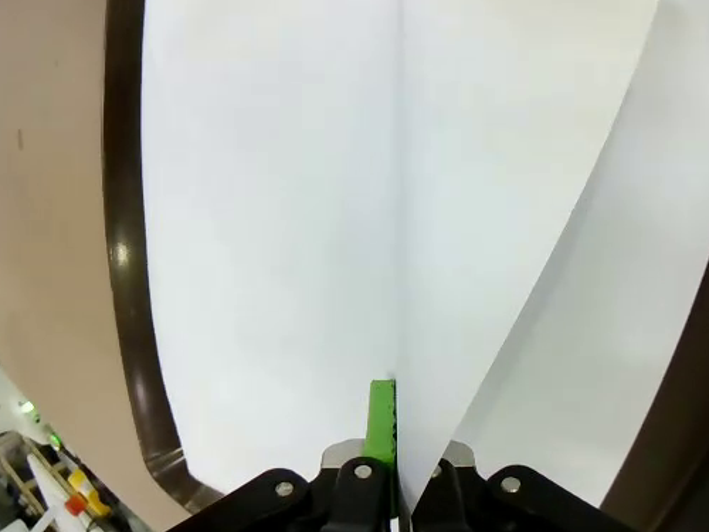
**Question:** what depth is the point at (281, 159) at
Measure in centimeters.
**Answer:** 17.0 centimeters

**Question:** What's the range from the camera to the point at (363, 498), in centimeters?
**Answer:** 9.0 centimeters

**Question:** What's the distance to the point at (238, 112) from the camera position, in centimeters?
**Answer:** 17.3 centimeters

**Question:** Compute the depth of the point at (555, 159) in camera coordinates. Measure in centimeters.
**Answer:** 12.5 centimeters

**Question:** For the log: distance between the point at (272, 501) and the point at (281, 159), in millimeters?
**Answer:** 114 millimeters

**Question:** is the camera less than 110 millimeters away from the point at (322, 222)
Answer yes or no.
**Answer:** No

